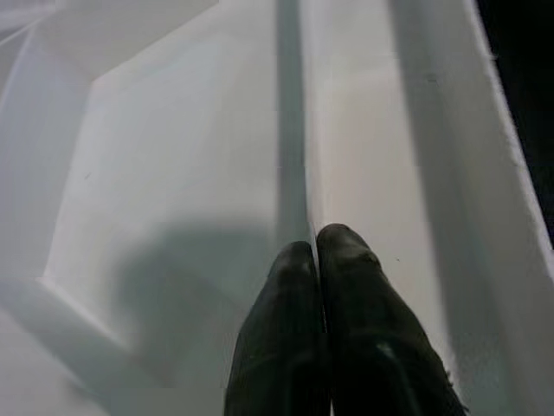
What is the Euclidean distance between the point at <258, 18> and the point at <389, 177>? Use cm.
About 11.3 cm apart.

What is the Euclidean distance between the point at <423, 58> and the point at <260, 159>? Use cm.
About 7.6 cm apart.

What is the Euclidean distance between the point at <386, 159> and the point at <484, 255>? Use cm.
About 4.6 cm apart.

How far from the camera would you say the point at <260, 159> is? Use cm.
That's 14.8 cm.

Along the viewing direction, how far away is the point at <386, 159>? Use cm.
The point at <386, 159> sits about 12.7 cm away.

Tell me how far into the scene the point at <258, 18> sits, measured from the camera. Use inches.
Roughly 7.0 in.

